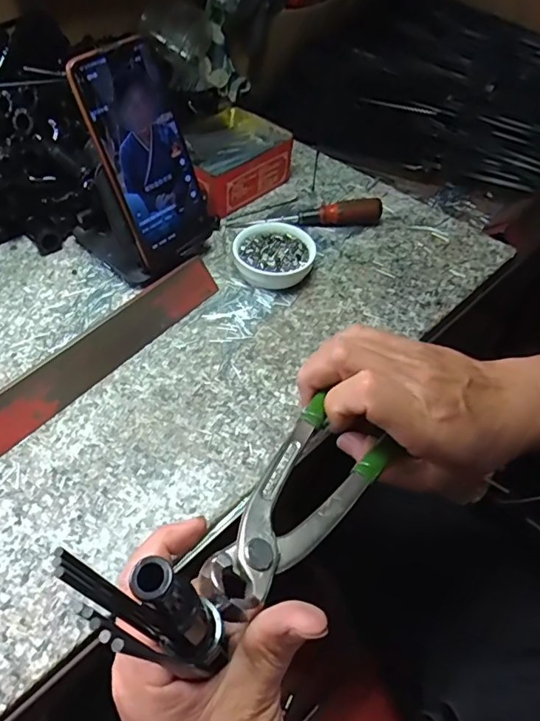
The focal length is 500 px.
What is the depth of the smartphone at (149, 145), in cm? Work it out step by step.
Edge pixels: (86, 52), (159, 276)
Actual size across the line of sight ≈ 19.3 cm
Size in the image = √((159 − 86)² + (276 − 52)²) = 236 px
Distance = focal length × actual size ÷ size in the image = 500 × 19.3 ÷ 236 = 40.9 cm
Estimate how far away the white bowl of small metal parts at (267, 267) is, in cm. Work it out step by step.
Edge pixels: (232, 252), (316, 252)
Actual size across the line of sight ≈ 7.6 cm
Size in the image = 316 − 232 = 84 px
Distance = focal length × actual size ÷ size in the image = 500 × 7.6 ÷ 84 = 45.2 cm
